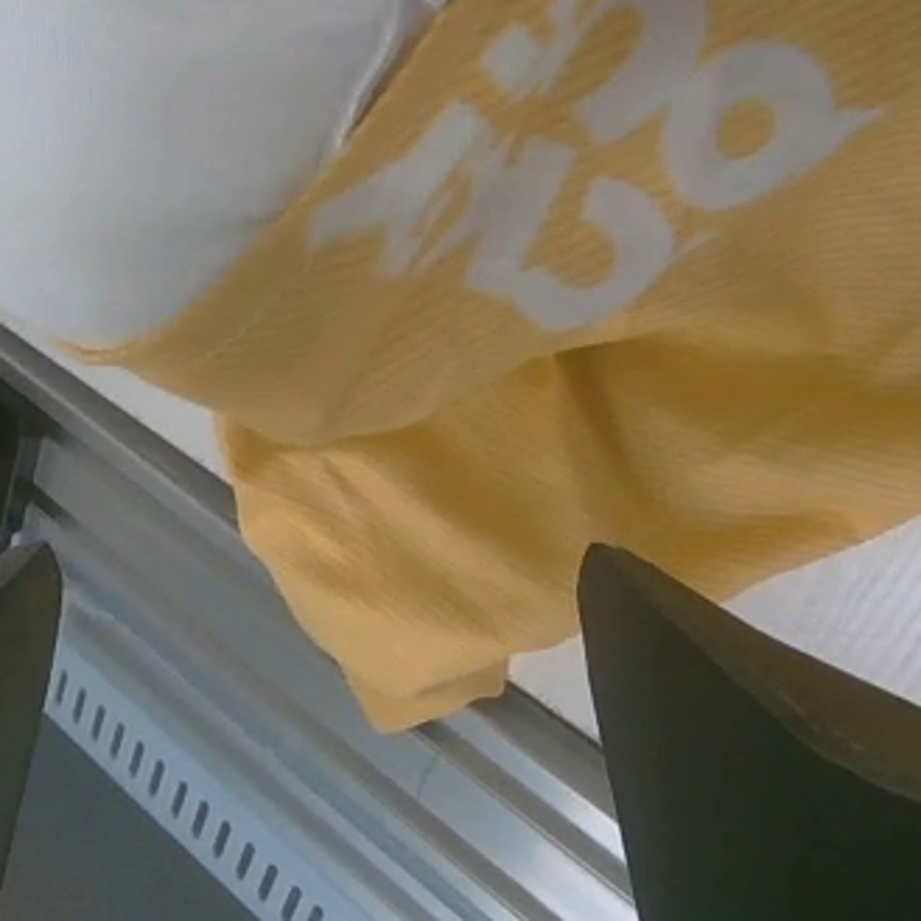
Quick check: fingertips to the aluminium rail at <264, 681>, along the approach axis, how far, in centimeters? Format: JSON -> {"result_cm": 9}
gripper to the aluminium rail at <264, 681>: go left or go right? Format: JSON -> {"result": "left"}
